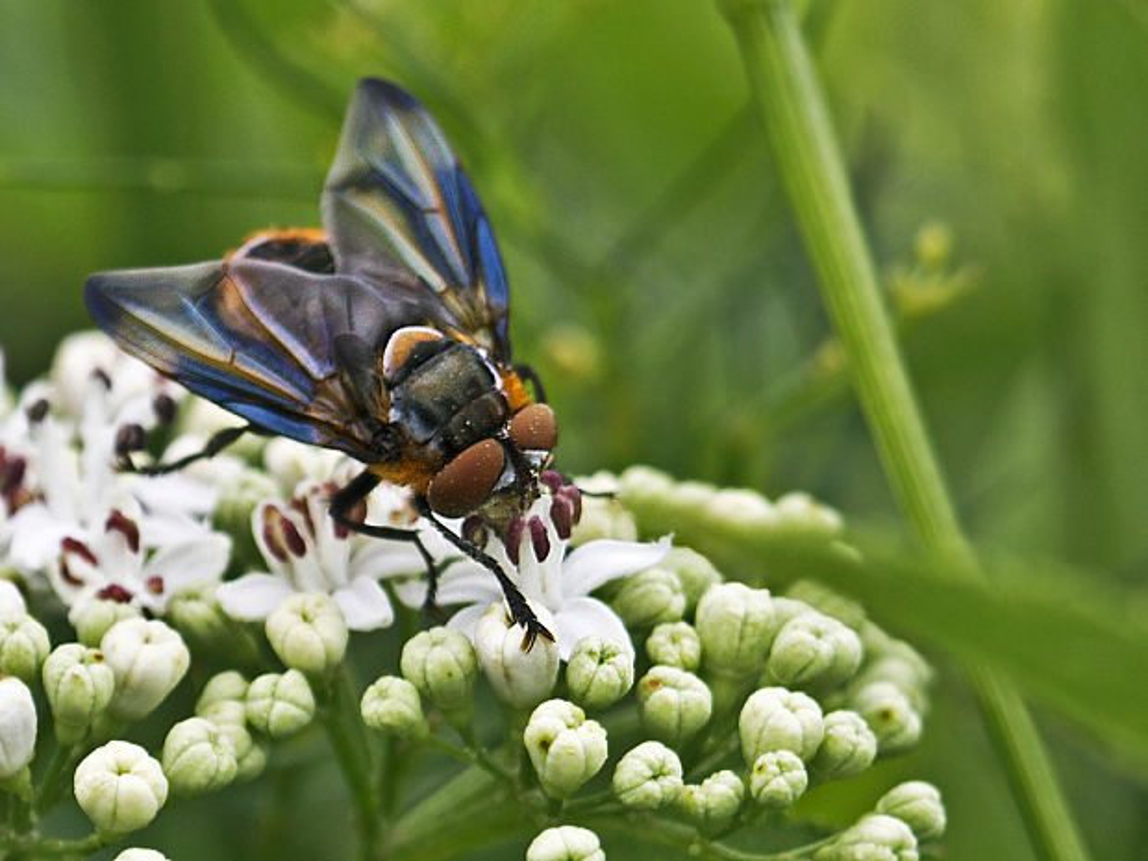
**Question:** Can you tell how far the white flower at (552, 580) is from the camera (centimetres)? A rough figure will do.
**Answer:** 5

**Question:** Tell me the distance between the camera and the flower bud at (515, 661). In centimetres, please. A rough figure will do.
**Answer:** 5

